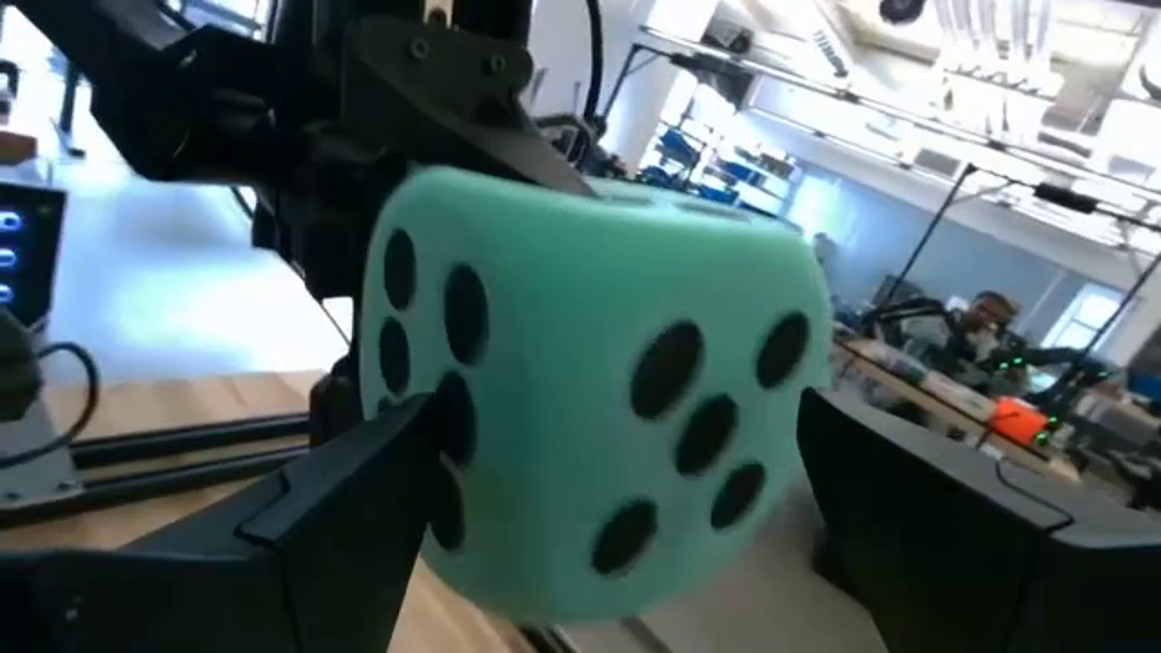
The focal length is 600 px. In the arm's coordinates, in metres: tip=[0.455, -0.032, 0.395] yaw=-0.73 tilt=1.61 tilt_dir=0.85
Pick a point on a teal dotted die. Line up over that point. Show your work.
Teal dotted die: at (606, 325)
Going straight down, the gripper lands at: (636, 425)
Error right in the picture ≈ -0.014 m
Error up in the picture ≈ -0.011 m, ignoring height (the point only appears above the landing spot because of the viewpoint)
Picture right, in the arm's axes = (cos(yaw), sin(yaw)) = (cos(-0.73), sin(-0.73)) = (0.745, -0.667)
Picture up, in the arm's axes = (-sin(yaw), cos(yaw)) = (0.667, 0.745)
Move = error right * picture right + error up * picture up = -0.014 * (0.745, -0.667) + (-0.011) * (0.667, 0.745) = (-0.018, 0.001) m
New position = tip + move = (0.455, -0.032) + (-0.018, 0.001) = (0.437, -0.031) m
Distance to move = sqrt((-0.018)^2 + 0.001^2) = 0.018 m
Lined up to begin with (within 0.02 m)? 0.018 < 0.02, so yes
